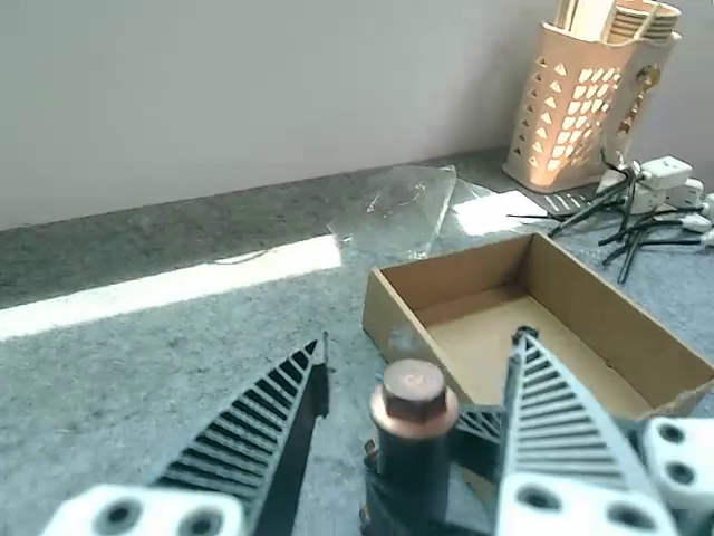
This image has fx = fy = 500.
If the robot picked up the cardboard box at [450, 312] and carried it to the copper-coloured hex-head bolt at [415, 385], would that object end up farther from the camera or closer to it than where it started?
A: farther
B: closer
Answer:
B
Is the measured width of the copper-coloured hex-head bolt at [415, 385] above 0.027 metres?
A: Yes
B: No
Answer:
B
